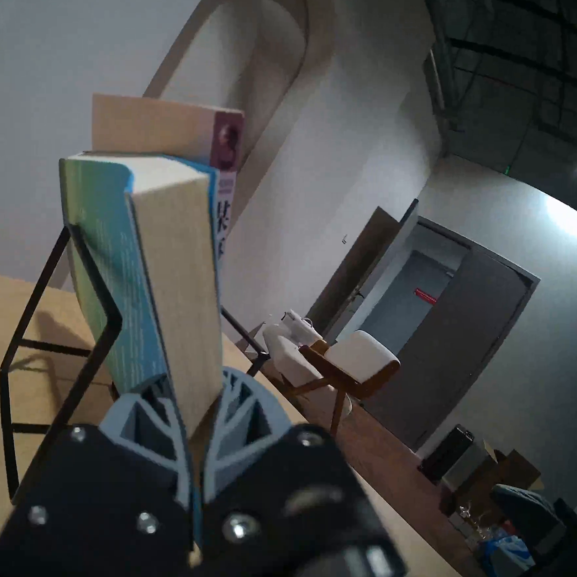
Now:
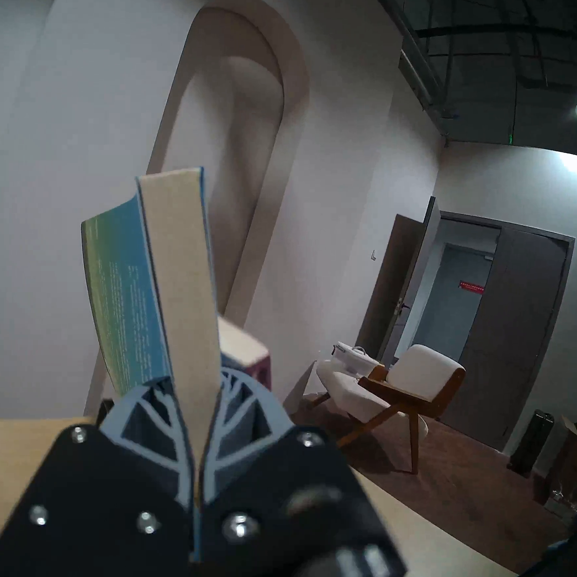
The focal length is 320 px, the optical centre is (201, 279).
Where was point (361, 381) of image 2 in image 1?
[302, 349]
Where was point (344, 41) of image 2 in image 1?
[379, 21]
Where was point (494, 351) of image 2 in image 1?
[430, 358]
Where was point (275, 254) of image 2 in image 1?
[255, 208]
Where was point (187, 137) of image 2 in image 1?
[198, 64]
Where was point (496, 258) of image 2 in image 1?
[457, 275]
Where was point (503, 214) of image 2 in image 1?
[477, 236]
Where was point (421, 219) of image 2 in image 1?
[398, 217]
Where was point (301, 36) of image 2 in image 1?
[339, 0]
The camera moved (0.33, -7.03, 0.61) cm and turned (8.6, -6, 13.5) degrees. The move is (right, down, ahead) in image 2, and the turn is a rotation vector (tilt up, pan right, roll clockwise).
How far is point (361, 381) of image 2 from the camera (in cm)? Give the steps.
In image 1: (302, 349)
Lens distortion: too large to triangulate
Depth: about 184.7 cm
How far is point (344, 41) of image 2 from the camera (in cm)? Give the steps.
In image 1: (379, 21)
Lens distortion: too large to triangulate
Depth: about 168.2 cm
